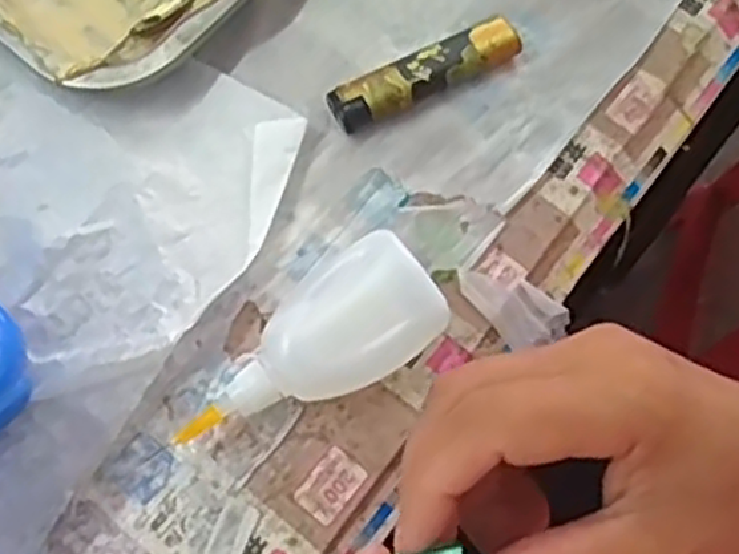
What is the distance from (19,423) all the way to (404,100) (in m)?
0.189

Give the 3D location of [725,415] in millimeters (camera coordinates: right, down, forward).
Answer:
(98, 38, 259)

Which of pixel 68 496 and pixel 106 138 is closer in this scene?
pixel 68 496

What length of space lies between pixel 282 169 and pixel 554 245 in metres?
0.109

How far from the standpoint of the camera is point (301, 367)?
1.046 feet

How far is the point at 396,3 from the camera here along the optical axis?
391 millimetres

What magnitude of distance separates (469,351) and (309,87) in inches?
4.94

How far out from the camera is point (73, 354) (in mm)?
340

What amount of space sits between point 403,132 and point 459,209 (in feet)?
0.126

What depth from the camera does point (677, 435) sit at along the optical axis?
0.248m

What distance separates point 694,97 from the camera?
38.5 cm

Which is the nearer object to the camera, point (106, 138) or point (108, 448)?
point (108, 448)

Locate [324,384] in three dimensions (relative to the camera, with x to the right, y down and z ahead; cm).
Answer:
(-1.5, 3.7, 32.1)

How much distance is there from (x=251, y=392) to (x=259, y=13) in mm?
167

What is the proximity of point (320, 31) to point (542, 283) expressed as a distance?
0.139 metres

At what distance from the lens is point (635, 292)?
1.112m

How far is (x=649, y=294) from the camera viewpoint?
110.6 centimetres

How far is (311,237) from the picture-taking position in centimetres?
35.8

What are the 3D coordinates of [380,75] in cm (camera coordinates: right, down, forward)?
(0.4, -8.1, 36.9)

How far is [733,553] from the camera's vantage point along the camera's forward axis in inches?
10.26

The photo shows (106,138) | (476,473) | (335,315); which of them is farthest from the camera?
(106,138)

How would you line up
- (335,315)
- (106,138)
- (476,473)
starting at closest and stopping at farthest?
(476,473), (335,315), (106,138)

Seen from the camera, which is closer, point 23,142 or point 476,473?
point 476,473
